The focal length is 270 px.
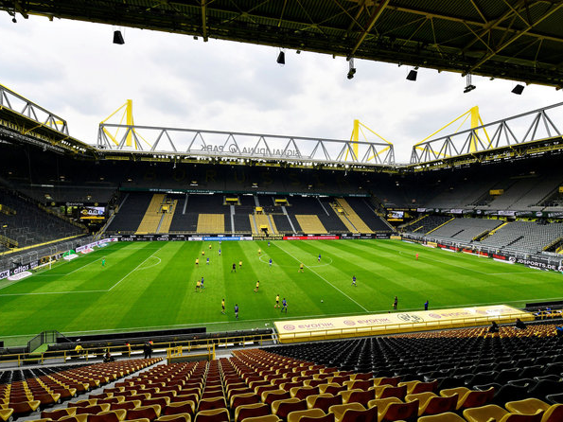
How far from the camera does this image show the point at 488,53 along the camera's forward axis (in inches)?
445

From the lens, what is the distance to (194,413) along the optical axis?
352 centimetres

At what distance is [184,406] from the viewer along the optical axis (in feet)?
11.3

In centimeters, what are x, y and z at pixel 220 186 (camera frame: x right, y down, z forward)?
(-1470, -580, 6426)

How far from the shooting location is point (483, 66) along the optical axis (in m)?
13.2

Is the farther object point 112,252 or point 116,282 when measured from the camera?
point 112,252

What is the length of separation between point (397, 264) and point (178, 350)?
27992mm

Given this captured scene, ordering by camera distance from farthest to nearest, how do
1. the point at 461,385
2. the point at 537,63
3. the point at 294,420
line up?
1. the point at 537,63
2. the point at 461,385
3. the point at 294,420

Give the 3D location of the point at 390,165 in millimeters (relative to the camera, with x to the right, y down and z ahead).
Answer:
(24252, -10239, 60666)

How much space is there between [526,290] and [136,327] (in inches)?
1274

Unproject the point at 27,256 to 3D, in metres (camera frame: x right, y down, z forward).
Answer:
(-27.18, 4.93, 27.84)

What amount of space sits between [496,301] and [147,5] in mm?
29500

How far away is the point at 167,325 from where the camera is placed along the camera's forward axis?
16.9 m

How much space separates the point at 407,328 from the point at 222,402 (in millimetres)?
16819

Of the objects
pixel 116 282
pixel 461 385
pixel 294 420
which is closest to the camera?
pixel 294 420

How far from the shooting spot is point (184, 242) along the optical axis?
1839 inches

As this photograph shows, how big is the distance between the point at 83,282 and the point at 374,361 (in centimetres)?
2666

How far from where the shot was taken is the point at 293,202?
6581cm

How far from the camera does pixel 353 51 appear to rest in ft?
36.3

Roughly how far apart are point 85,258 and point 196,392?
37129 millimetres

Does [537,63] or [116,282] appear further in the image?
[116,282]

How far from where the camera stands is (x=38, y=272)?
1074 inches
